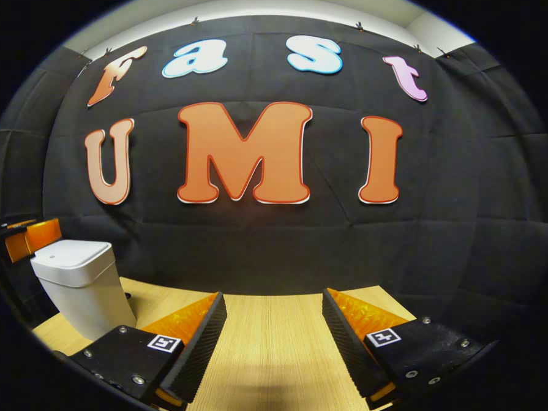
Operator: Do you think the surface at (271, 350) or the surface at (175, 98) is closer to the camera?
Robot: the surface at (271, 350)
Operator: Do you think the surface at (305, 115) or the surface at (428, 166) is closer to the camera?
Robot: the surface at (305, 115)
Operator: Do you think the surface at (387, 92) or the surface at (239, 351) is closer to the camera?
Robot: the surface at (239, 351)
Operator: depth from camera for the surface at (190, 187)
Robot: 558 mm
